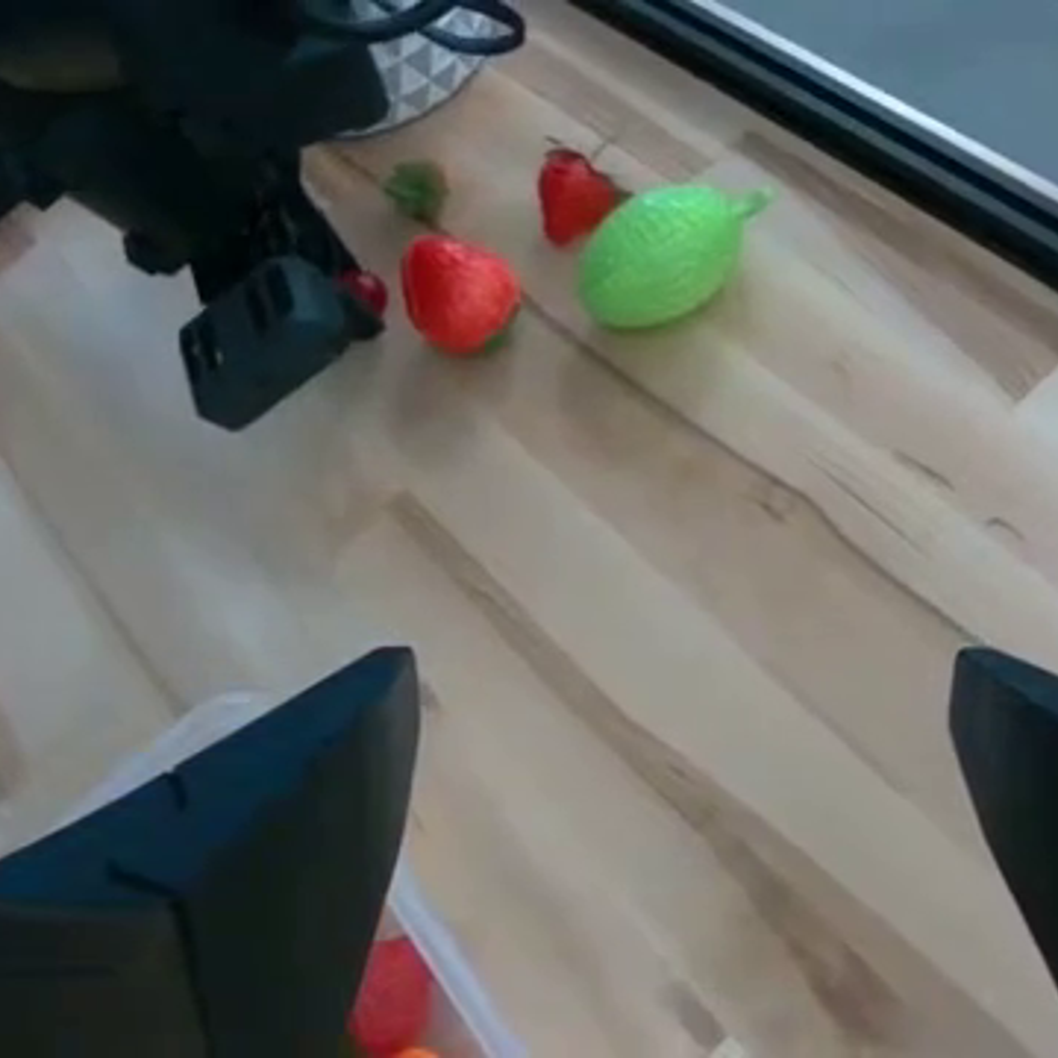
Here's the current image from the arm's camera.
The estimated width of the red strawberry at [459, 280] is 4.5cm.
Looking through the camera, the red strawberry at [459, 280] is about 37.2cm away.
